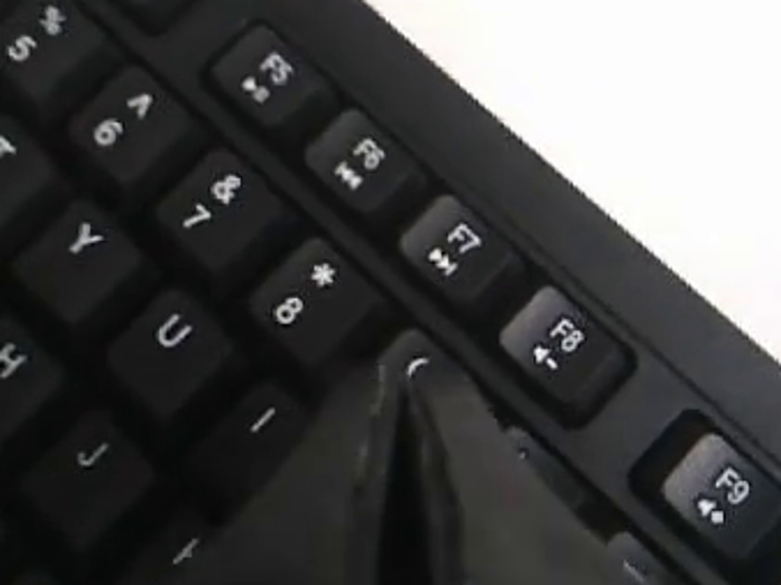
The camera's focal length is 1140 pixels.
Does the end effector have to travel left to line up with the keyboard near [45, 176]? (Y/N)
Y.
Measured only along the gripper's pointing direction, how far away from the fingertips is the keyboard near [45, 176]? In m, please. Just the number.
0.057
